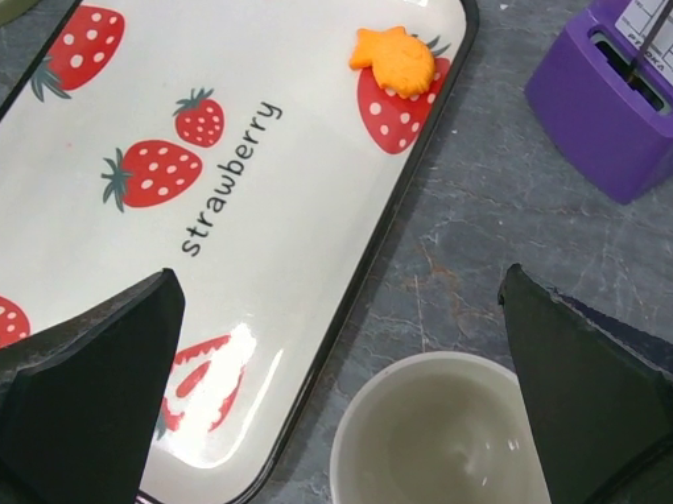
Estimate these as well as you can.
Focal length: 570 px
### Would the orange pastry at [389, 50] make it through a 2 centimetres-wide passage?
No.

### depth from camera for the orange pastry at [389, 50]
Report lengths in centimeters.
Around 34.6 centimetres.

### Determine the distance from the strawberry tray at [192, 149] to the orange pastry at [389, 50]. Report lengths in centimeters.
Around 13.7 centimetres.

